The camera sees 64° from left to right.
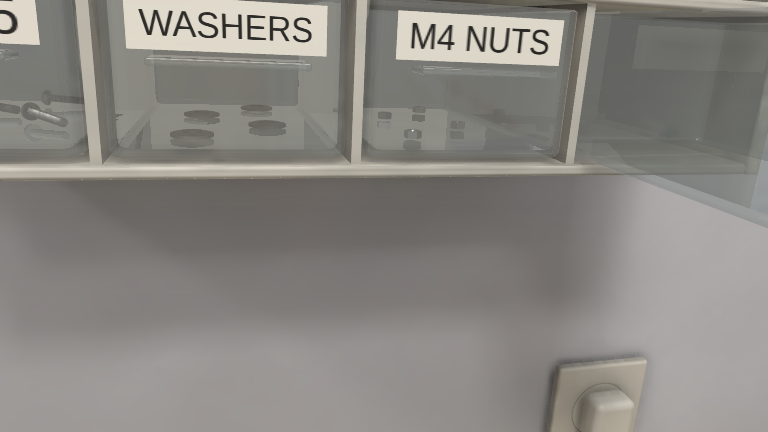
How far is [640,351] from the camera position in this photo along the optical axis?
0.523 m

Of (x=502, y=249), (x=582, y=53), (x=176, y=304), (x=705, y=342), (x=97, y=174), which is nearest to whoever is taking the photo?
(x=97, y=174)

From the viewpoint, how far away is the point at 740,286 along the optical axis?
1.734 ft

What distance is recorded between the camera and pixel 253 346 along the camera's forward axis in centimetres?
43.3

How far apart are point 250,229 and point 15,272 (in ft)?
0.476

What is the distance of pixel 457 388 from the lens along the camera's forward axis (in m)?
0.487

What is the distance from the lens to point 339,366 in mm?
455

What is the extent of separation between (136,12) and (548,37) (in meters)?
0.157

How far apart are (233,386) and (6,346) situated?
147mm

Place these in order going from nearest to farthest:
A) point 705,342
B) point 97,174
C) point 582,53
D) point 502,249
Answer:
point 97,174 < point 582,53 < point 502,249 < point 705,342

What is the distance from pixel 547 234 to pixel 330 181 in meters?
0.174

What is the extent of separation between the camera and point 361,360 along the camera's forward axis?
1.502 ft

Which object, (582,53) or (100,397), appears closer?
(582,53)

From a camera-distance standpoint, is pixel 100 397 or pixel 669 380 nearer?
pixel 100 397

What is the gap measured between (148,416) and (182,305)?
0.088 metres

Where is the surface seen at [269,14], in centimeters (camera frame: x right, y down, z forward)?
(-4.1, -7.3, 21.9)

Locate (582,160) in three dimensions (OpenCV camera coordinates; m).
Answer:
(0.091, -0.025, 0.280)

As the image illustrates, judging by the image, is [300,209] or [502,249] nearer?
[300,209]

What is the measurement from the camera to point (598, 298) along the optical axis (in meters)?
0.495

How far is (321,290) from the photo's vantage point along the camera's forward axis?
43.3 cm

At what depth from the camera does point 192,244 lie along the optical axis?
0.400 meters

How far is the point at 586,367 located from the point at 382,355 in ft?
0.572

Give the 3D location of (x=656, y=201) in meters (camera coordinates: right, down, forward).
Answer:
(0.215, -0.011, 0.481)
